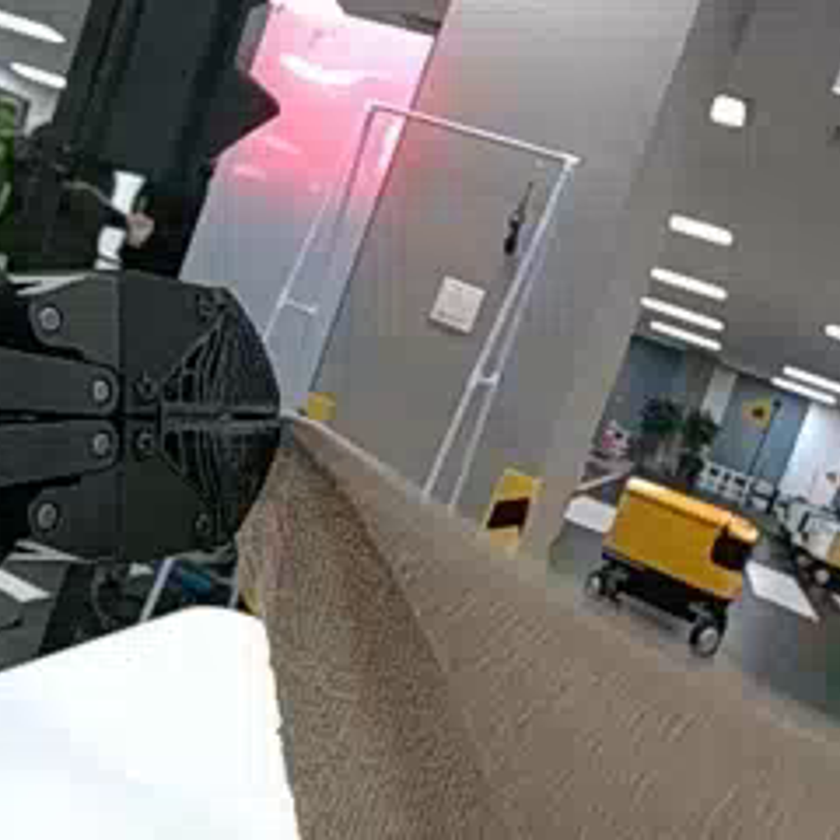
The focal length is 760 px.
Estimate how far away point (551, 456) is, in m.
2.08
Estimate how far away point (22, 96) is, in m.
8.65
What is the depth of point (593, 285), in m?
1.99
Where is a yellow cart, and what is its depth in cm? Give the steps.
Pixel: (677, 544)
Edge pixels: (606, 539), (738, 593)
Span in pixels = sqrt((738 - 606)**2 + (593 - 539)**2) = 143 px
Actual span ~ 72.3 cm
Distance = focal length * actual span / span in pixels = 760 * 72.3 / 143 = 384.3 cm
